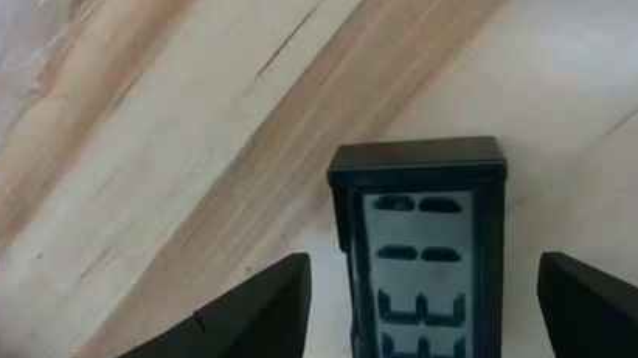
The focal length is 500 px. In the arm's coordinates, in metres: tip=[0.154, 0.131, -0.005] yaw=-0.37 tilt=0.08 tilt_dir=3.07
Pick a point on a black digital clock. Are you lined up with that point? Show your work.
Black digital clock: at (419, 279)
Where the gripper would land: (429, 270)
Gap right in the picture ~ -0.002 m
Gap up in the picture ~ 0.005 m
Picture right, in the arm's axes = (cos(yaw), sin(yaw)) = (cos(-0.37), sin(-0.37)) = (0.932, -0.362)
Picture up, in the arm's axes = (-sin(yaw), cos(yaw)) = (0.362, 0.932)
Move = gap right * picture right + gap up * picture up = -0.002 * (0.932, -0.362) + 0.005 * (0.362, 0.932) = (0.000, 0.005) m
Target = tip + move = (0.154, 0.131) + (0.000, 0.005) = (0.154, 0.136) m
Distance to move = sqrt(0.000**2 + 0.005**2) = 0.005 m
Lined up (within 0.02 m)? 0.005 < 0.02, so yes
